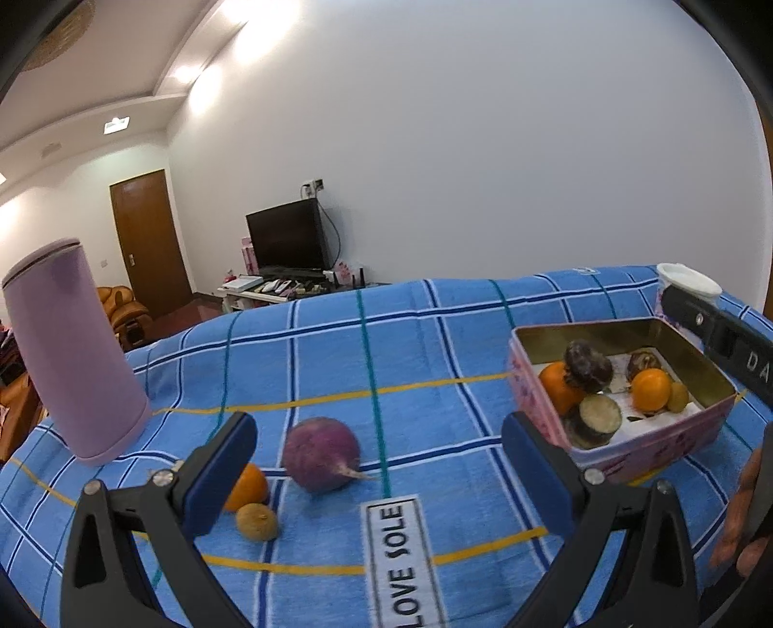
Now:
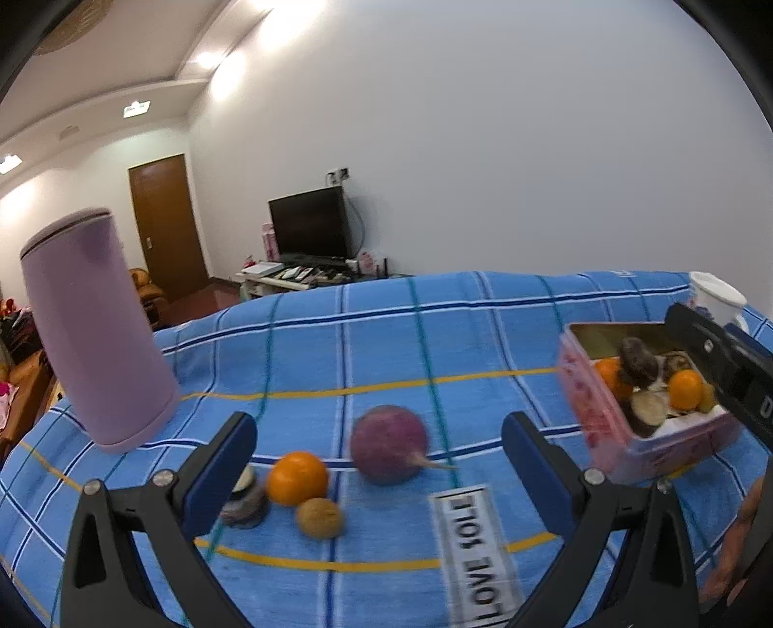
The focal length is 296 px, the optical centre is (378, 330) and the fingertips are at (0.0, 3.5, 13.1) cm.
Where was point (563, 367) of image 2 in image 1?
[512, 373]
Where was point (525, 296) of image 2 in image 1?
[475, 302]
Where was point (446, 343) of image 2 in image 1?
[391, 354]
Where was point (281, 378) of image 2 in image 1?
[237, 393]
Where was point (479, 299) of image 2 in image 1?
[426, 307]
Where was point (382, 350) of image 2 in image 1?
[328, 363]
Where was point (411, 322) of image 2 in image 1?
[357, 334]
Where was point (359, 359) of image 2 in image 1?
[307, 373]
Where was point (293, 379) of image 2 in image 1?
[247, 393]
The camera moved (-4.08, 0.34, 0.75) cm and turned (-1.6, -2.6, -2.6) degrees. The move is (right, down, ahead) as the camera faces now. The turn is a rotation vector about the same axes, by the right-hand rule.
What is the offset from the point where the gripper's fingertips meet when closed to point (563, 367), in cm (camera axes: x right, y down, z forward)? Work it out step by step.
Match in image 1: (512, 373)
Lens distortion: too large to triangulate
Depth by eye ≈ 22.9 cm
Right of the camera ≈ 16.8 cm
Down from the camera ≈ 3.4 cm
From the fingertips = (right, down, depth) − fingertips = (16.8, 3.4, 22.9) − (0.0, 3.5, 13.1) = (16.8, -0.1, 9.8) cm
Between the fingers? no
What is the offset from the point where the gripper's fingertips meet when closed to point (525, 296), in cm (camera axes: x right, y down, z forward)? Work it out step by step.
Match in image 1: (475, 302)
Lens distortion: too large to triangulate
Depth by eye ≈ 29.5 cm
Right of the camera ≈ 16.1 cm
Down from the camera ≈ -3.7 cm
From the fingertips = (right, down, depth) − fingertips = (16.1, -3.7, 29.5) − (0.0, 3.5, 13.1) = (16.1, -7.2, 16.4) cm
Between the fingers? no
